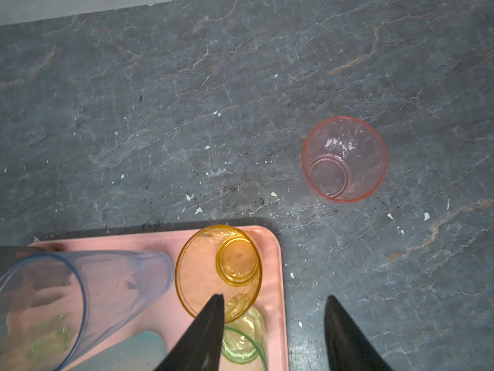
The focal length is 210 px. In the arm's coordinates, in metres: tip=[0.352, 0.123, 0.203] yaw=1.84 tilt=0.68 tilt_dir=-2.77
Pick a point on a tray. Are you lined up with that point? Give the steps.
Tray: at (164, 318)
Where the gripper would land if lowered straight down: (282, 257)
Error right in the image ≈ -0.159 m
Error up in the image ≈ -0.074 m
Image right, in the arm's axes = (cos(yaw), sin(yaw)) = (cos(1.84), sin(1.84)) = (-0.266, 0.964)
Image up, in the arm's axes = (-sin(yaw), cos(yaw)) = (-0.964, -0.266)
Move = error right × image right + error up × image up = -0.159 × (-0.266, 0.964) + (-0.074) × (-0.964, -0.266) = (0.114, -0.134) m
New position = tip + move = (0.352, 0.123) + (0.114, -0.134) = (0.466, -0.011) m
Length of the move = √(0.114² + (-0.134)²) = 0.176 m
Lined up (within 0.02 m)? 0.176 ≥ 0.02, so no
